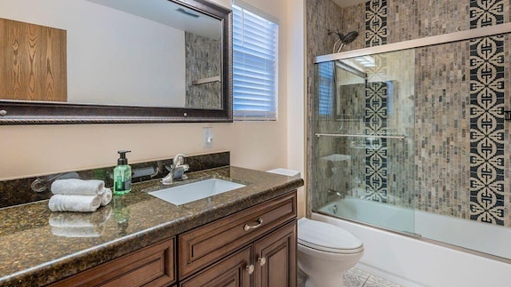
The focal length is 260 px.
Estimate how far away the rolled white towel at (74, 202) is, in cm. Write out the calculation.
Edge pixels: (48, 203), (101, 203)
Physical size: about 18.0 cm
Size in pixels = 101 - 48 = 53 px
Distance from the camera = focal length * physical size / size in pixels = 260 * 18.0 / 53 = 88.3 cm
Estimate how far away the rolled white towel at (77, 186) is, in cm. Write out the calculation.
Edge pixels: (50, 186), (104, 187)
Physical size: about 19.3 cm
Size in pixels = sqrt((104 - 50)^2 + (187 - 186)^2) = 54 px
Distance from the camera = focal length * physical size / size in pixels = 260 * 19.3 / 54 = 92.9 cm
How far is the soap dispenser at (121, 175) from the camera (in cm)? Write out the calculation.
Edge pixels: (122, 150), (122, 195)
Physical size: about 19.1 cm
Size in pixels = 195 - 150 = 45 px
Distance from the camera = focal length * physical size / size in pixels = 260 * 19.1 / 45 = 110.4 cm
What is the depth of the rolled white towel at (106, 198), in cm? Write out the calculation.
Edge pixels: (105, 188), (104, 206)
Physical size: about 6.8 cm
Size in pixels = sqrt((105 - 104)^2 + (206 - 188)^2) = 18 px
Distance from the camera = focal length * physical size / size in pixels = 260 * 6.8 / 18 = 98.2 cm
